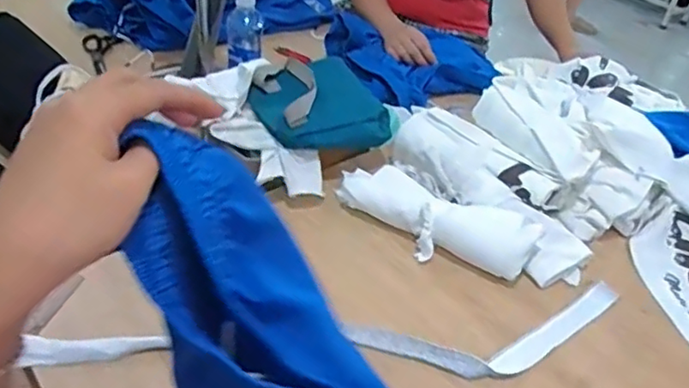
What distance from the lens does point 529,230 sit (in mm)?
756

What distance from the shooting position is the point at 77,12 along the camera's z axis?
131.5cm

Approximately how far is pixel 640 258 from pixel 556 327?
0.635 feet

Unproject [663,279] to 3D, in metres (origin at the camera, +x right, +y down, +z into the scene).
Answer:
(0.419, 0.112, 0.789)

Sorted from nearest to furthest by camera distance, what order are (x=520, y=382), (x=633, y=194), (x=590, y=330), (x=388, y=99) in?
(x=520, y=382), (x=590, y=330), (x=633, y=194), (x=388, y=99)

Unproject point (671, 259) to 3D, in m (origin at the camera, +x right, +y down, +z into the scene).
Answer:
(0.440, 0.088, 0.810)

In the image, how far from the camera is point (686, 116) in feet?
3.16

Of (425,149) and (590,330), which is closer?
(590,330)

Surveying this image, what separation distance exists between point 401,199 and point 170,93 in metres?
0.52

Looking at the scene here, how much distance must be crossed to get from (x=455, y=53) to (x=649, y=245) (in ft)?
1.84

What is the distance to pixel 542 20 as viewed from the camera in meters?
1.30

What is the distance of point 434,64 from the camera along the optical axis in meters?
1.19

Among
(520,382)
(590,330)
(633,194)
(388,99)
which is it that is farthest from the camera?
(388,99)

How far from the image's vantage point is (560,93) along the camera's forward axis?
949 mm

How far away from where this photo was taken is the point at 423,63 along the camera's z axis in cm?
118.3

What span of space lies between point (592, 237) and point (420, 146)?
0.885 ft

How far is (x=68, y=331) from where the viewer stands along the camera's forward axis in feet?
2.31

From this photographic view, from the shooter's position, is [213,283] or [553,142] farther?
[553,142]

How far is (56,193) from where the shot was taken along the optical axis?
0.27 meters

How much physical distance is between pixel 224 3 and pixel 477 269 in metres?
0.68

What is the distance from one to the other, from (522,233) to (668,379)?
22.7cm

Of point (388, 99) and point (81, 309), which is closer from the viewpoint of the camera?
point (81, 309)

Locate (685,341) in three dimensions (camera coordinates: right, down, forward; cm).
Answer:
(40.6, 17.5, 71.7)
